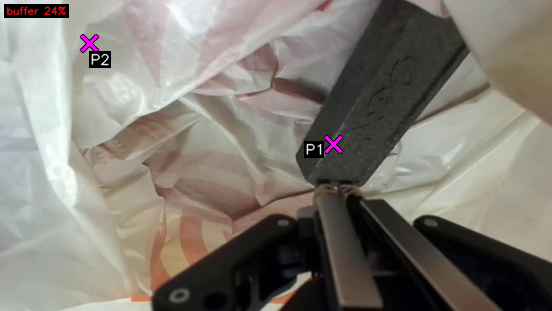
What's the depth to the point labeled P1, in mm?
194

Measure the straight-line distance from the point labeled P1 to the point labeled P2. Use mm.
143

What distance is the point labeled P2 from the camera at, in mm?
160

